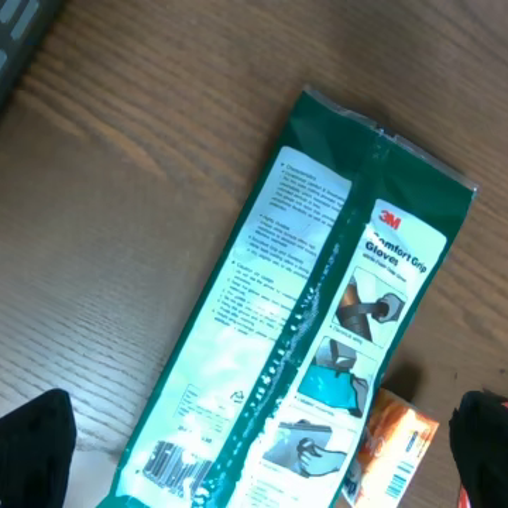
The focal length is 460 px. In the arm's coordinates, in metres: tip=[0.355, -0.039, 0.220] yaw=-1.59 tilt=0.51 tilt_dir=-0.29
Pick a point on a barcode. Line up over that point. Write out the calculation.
Barcode: pixel (170, 470)
Where the gripper would land: (212, 319)
Offset right in the image ≈ -0.025 m
Offset up in the image ≈ -0.095 m
Image right, in the arm's axes = (cos(yaw), sin(yaw)) = (cos(-1.59), sin(-1.59)) = (-0.019, -1.000)
Image up, in the arm's axes = (-sin(yaw), cos(yaw)) = (1.000, -0.019)
Move = offset right × image right + offset up × image up = -0.025 × (-0.019, -1.000) + (-0.095) × (1.000, -0.019) = (-0.095, 0.027) m
New position = tip + move = (0.355, -0.039) + (-0.095, 0.027) = (0.260, -0.012) m
Length of the move = √((-0.095)² + 0.027²) = 0.099 m
Already lined up (within 0.02 m)? 0.099 ≥ 0.02, so no
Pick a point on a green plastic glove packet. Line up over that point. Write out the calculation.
Green plastic glove packet: pixel (246, 438)
Where the gripper would land: (212, 319)
Offset right in the image ≈ 0.021 m
Offset up in the image ≈ -0.074 m
Image right, in the arm's axes = (cos(yaw), sin(yaw)) = (cos(-1.59), sin(-1.59)) = (-0.019, -1.000)
Image up, in the arm's axes = (-sin(yaw), cos(yaw)) = (1.000, -0.019)
Move = offset right × image right + offset up × image up = 0.021 × (-0.019, -1.000) + (-0.074) × (1.000, -0.019) = (-0.074, -0.020) m
New position = tip + move = (0.355, -0.039) + (-0.074, -0.020) = (0.281, -0.059) m
Length of the move = √((-0.074)² + (-0.020)²) = 0.077 m
Already lined up (within 0.02 m)? 0.077 ≥ 0.02, so no
